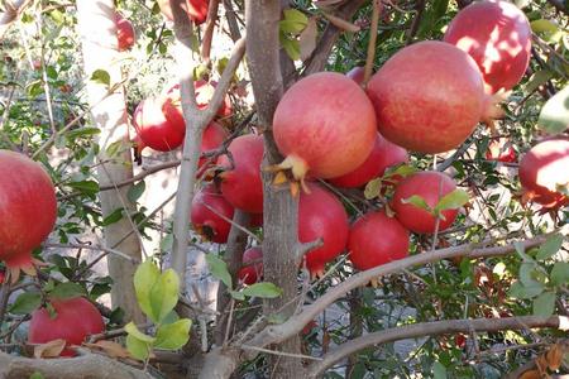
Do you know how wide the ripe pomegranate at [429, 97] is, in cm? I'd put it at 10 cm.
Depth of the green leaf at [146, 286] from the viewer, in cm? That's 69 cm.
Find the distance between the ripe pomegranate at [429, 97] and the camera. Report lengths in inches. 32 in, roughly.
